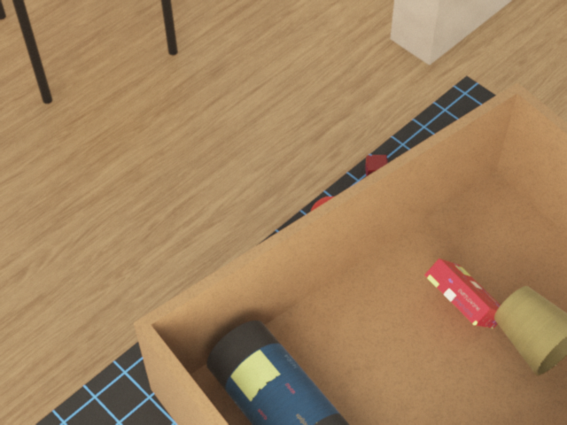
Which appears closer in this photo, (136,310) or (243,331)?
(243,331)

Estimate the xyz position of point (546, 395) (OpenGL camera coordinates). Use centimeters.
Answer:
(32.7, -22.8, -124.0)

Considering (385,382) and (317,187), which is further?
(317,187)

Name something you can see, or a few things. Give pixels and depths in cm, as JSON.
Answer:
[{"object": "box", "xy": [464, 292], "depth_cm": 124.6}]

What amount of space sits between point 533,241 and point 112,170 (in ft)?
4.792

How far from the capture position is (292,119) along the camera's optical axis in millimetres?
2693

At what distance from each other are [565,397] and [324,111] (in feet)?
5.159

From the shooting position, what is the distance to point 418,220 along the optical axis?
4.559 ft

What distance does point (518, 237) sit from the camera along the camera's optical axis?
137.9 cm

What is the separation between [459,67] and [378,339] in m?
1.657

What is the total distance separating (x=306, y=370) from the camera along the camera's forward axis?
1263mm

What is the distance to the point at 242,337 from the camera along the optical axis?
1.192 meters

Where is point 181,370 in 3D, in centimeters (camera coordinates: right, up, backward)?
(-11.1, -17.1, -108.0)

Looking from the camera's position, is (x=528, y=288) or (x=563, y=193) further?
(x=563, y=193)

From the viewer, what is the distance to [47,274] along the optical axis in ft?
7.907

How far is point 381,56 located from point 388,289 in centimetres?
159.9

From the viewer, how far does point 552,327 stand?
3.950ft

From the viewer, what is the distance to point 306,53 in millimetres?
2837
